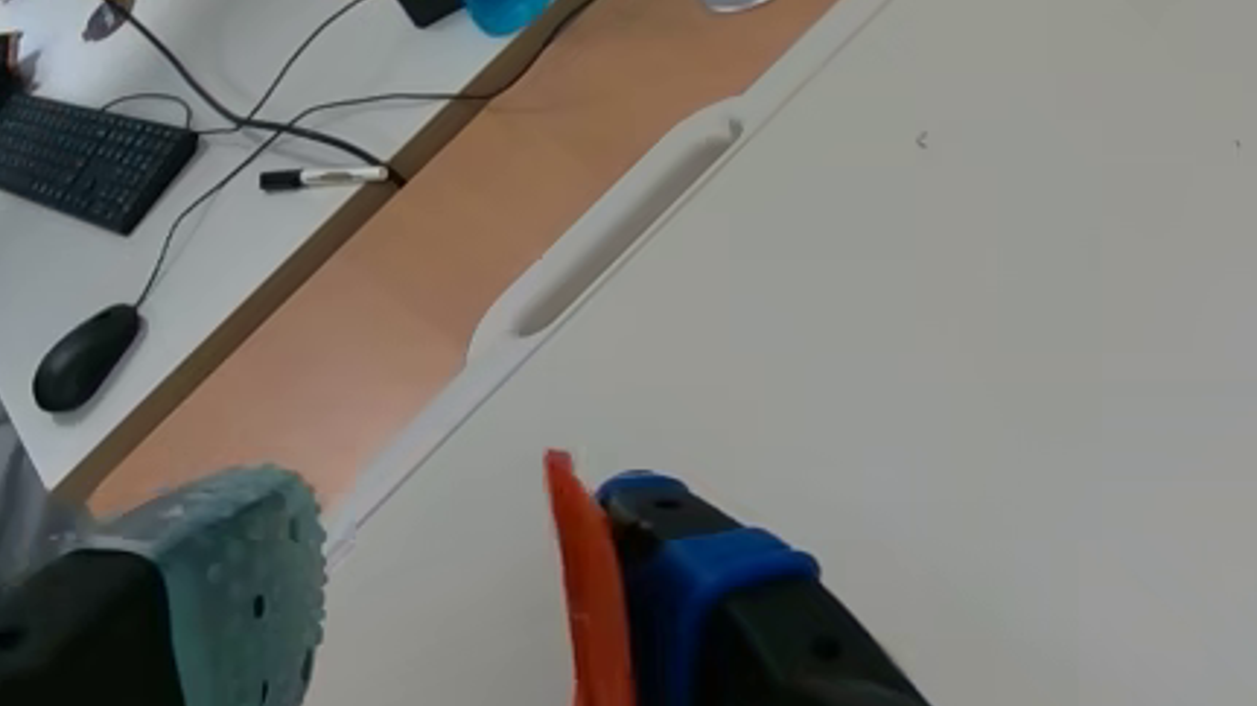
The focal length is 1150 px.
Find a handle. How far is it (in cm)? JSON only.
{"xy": [701, 141], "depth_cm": 39.1}
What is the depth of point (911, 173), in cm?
33.9
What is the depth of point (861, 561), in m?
0.28
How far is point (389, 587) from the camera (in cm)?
34.3
